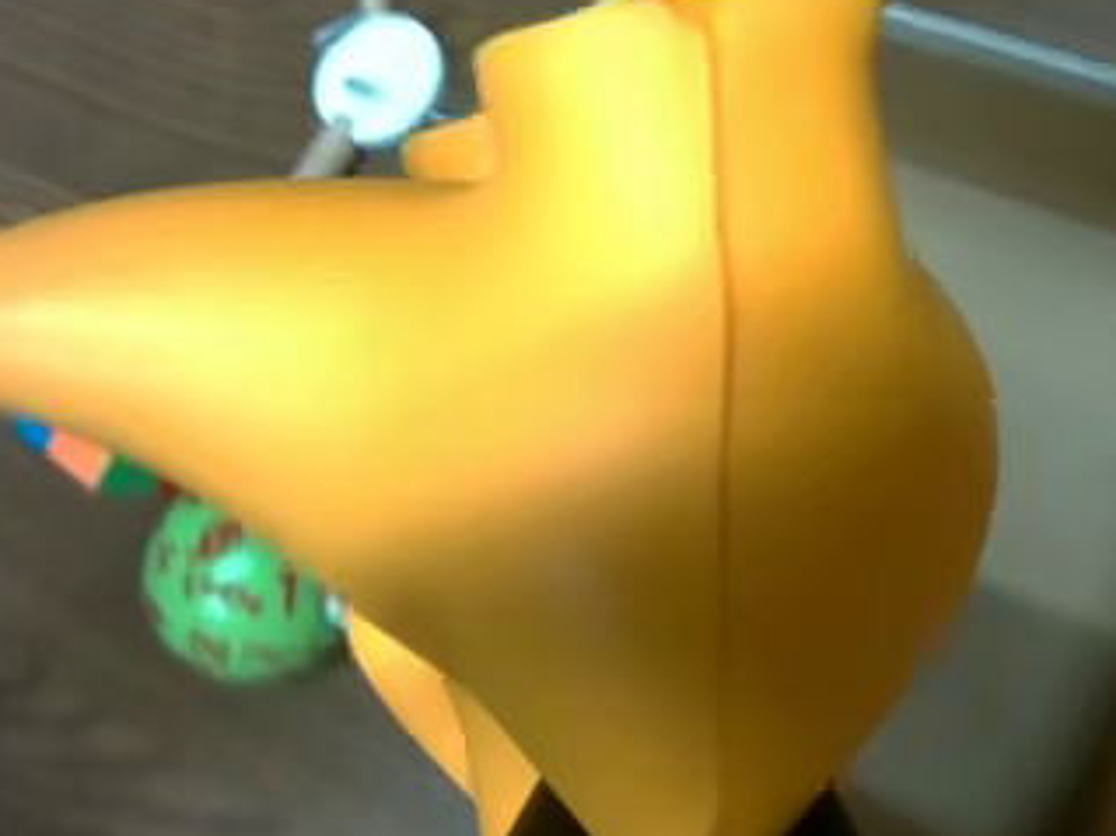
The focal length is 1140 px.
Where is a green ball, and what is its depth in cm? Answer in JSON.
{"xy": [236, 606], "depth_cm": 33.1}
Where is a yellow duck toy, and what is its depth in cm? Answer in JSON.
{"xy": [599, 344], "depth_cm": 6.4}
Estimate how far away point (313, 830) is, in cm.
37.1
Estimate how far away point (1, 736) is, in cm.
41.1
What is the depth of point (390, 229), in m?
0.068
